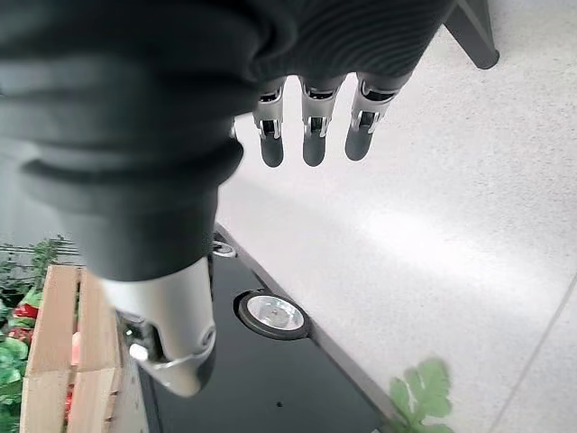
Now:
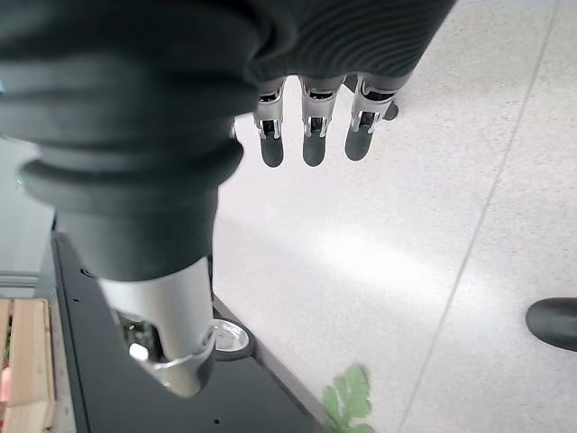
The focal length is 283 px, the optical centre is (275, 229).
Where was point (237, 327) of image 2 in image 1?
[291, 306]
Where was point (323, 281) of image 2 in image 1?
[393, 263]
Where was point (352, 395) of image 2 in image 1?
[428, 391]
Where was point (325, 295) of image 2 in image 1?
[396, 278]
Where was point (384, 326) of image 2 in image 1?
[473, 318]
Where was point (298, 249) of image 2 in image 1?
[363, 226]
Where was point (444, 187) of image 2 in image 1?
[568, 150]
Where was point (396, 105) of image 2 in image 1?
[501, 50]
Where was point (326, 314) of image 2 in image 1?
[396, 299]
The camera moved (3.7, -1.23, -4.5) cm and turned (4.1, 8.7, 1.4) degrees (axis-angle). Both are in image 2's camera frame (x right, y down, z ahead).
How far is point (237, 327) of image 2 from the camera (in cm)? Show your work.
Same point in image 1: (291, 306)
Lens distortion: small
Corrected for the turn = (291, 306) rotated by (-4.1, -8.7, -1.4) degrees = (250, 329)
Disparity in x = 250 - 237 = 13 px
Pixels from centre = 250 - 275 = -25 px
Depth = (focal length · move right - pixels from centre · move ahead) / disparity = (283 · 3.7 - (-25) · (-4.5)) / 13 = (1047.1 - 112.5) / 13 = 934.6 / 13 = 71.9 cm
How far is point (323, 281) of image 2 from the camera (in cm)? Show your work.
Same point in image 1: (393, 263)
Lens distortion: small
Corrected for the turn = (393, 263) rotated by (-4.1, -8.7, -1.4) degrees = (347, 279)
Disparity in x = 347 - 323 = 24 px
Pixels from centre = 347 - 275 = 72 px
Depth = (focal length · move right - pixels from centre · move ahead) / disparity = (283 · 3.7 - 72 · (-4.5)) / 24 = (1047.1 - (-324)) / 24 = 1371.1 / 24 = 57.1 cm
